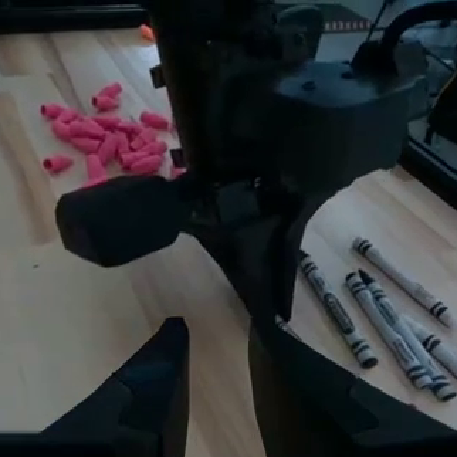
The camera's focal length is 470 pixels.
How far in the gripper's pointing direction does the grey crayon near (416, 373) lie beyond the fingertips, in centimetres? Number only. 10.9
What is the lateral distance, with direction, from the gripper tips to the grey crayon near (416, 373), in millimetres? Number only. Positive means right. +113
